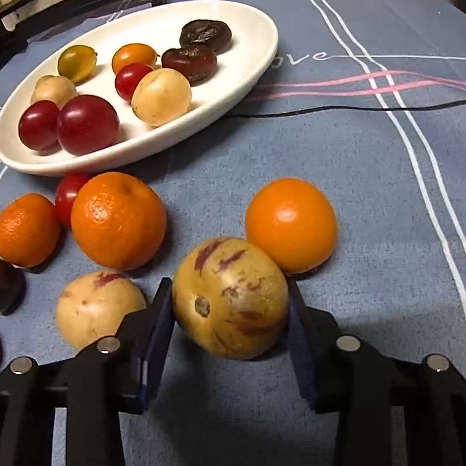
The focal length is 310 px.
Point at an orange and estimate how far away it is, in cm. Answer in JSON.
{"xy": [291, 221], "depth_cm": 11.3}
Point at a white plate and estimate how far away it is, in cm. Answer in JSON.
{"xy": [162, 21], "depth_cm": 29.2}
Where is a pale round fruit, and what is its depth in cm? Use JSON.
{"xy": [162, 96], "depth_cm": 17.3}
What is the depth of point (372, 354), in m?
0.068
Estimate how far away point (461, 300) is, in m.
0.104
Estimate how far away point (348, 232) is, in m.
0.138
